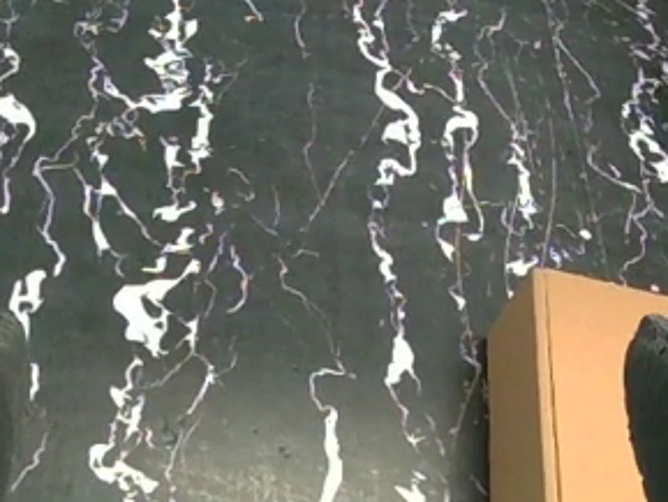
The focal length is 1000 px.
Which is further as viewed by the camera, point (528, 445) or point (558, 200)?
point (558, 200)

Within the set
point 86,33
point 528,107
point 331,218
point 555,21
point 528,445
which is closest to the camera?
point 528,445

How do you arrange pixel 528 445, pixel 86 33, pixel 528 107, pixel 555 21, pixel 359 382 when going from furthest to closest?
1. pixel 555 21
2. pixel 528 107
3. pixel 86 33
4. pixel 359 382
5. pixel 528 445

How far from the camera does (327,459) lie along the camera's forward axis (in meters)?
0.45

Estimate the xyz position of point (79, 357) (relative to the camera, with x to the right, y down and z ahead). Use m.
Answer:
(-0.113, 0.047, 0.447)

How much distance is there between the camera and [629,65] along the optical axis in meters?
0.69

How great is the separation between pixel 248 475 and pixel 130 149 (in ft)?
0.62

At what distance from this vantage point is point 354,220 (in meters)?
0.54

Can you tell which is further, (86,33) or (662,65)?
(662,65)

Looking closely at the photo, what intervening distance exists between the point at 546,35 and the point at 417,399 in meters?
0.32

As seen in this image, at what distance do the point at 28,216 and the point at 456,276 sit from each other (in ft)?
0.72

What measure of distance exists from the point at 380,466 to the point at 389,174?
179 mm

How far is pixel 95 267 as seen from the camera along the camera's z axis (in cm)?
47.8

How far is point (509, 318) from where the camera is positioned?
48.0cm

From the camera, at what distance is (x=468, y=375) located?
495mm

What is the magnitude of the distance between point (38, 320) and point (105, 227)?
6.2 cm

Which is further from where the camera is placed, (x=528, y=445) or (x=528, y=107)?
(x=528, y=107)

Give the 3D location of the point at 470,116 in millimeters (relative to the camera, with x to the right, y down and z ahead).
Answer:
(84, -83, 613)

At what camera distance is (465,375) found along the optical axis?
1.622ft

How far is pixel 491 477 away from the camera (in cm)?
46.2

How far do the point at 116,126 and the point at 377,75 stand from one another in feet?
0.56

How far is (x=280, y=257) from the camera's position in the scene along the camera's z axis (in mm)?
509

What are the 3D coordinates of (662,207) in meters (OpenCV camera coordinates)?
(0.200, -0.027, 0.607)
